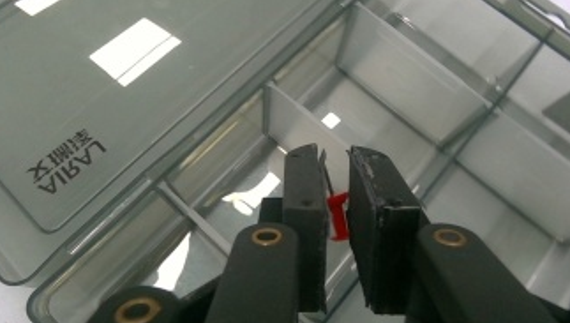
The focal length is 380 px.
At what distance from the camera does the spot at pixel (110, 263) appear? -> The spot at pixel (110, 263) sits about 14.7 centimeters away.
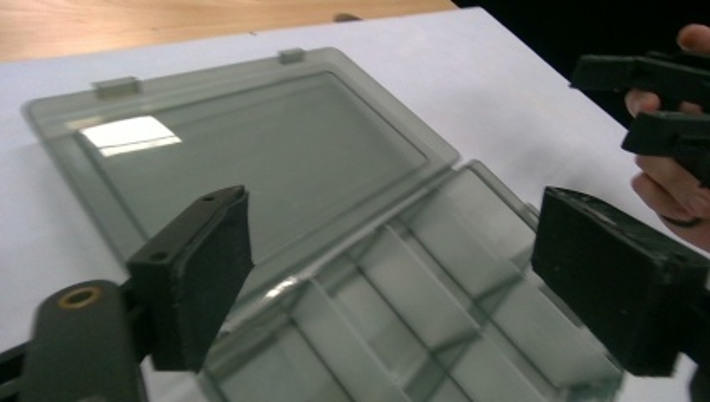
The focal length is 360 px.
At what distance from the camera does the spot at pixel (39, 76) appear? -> The spot at pixel (39, 76) sits about 19.9 centimeters away.
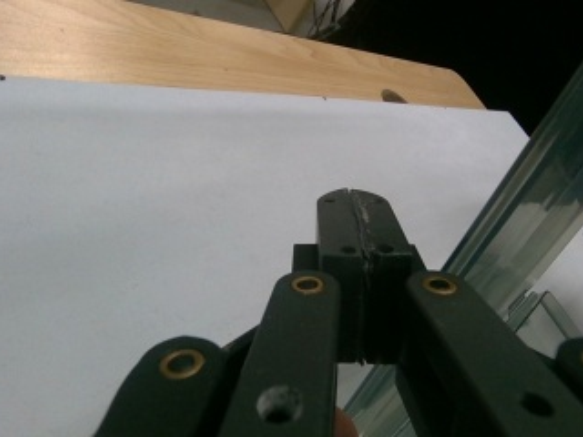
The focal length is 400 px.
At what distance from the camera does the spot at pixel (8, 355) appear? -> The spot at pixel (8, 355) sits about 12.1 centimeters away.
